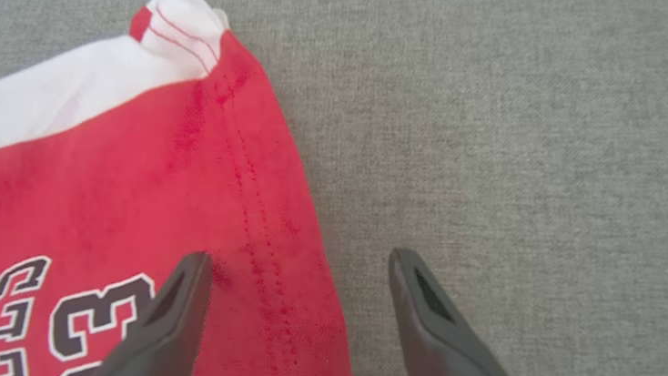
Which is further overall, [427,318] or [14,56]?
[14,56]

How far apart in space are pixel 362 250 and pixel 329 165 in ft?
0.10

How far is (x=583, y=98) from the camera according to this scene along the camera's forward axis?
145 mm

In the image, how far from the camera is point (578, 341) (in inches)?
4.72

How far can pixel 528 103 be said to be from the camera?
0.15 m

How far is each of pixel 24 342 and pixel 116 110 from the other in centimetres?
7.5

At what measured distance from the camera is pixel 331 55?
16.0 cm

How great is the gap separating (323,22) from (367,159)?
0.06 metres

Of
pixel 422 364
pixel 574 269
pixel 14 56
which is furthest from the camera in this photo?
pixel 14 56

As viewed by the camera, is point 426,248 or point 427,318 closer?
point 427,318

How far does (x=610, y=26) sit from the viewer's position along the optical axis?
15.4cm

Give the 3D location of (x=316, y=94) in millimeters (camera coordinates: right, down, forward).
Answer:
(-6, -31, 155)

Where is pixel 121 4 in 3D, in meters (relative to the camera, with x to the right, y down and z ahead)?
(-0.082, -0.070, 0.179)

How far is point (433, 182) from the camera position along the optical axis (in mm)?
139

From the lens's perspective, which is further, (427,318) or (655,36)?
(655,36)

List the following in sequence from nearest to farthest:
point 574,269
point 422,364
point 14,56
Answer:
point 422,364 < point 574,269 < point 14,56

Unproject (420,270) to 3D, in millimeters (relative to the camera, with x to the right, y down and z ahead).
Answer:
(20, 19, 101)

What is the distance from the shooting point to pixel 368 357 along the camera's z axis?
4.78 inches

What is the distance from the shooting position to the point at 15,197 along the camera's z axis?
138 millimetres

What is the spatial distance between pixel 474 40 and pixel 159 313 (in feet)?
0.43

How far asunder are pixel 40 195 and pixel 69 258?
27 millimetres

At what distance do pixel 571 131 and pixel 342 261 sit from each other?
0.08 metres

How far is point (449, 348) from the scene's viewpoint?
0.08 metres
